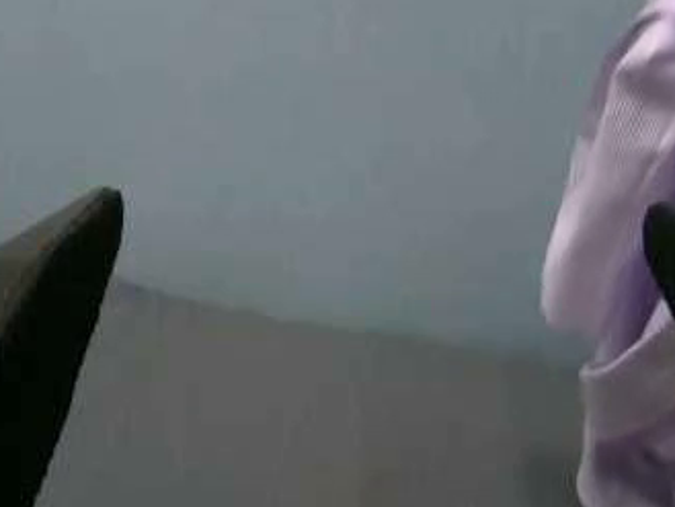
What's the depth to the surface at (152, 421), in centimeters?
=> It's about 55.2 cm away.
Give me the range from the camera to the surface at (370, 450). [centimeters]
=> It's about 54.0 cm away.
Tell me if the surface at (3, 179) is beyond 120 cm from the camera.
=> no
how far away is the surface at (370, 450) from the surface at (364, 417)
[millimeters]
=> ~37 mm
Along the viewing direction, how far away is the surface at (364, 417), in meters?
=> It's 0.574 m away.
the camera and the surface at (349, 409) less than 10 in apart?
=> no
